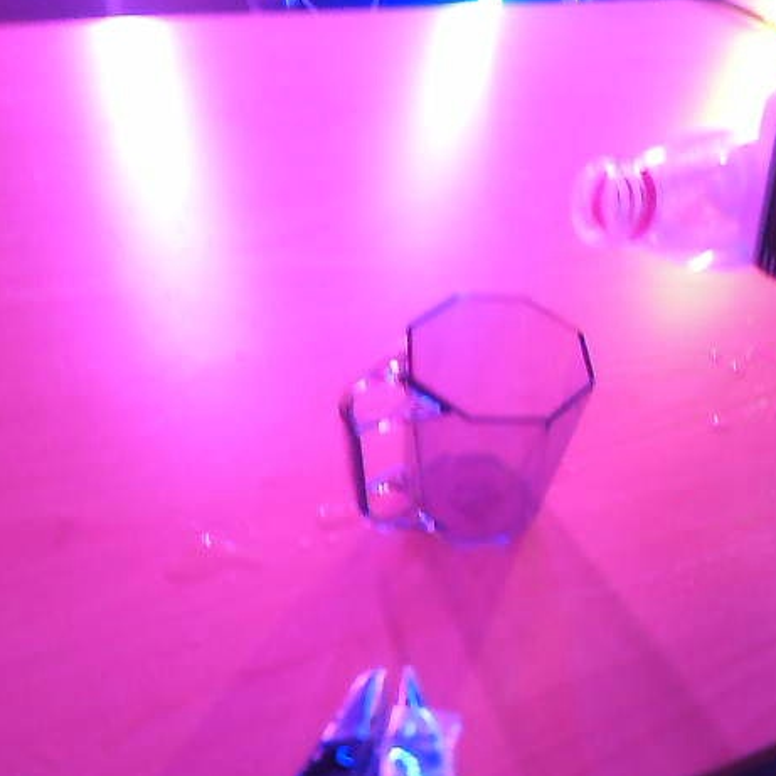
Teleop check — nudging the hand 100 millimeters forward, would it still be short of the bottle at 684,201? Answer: Yes
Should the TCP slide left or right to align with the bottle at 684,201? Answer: Right
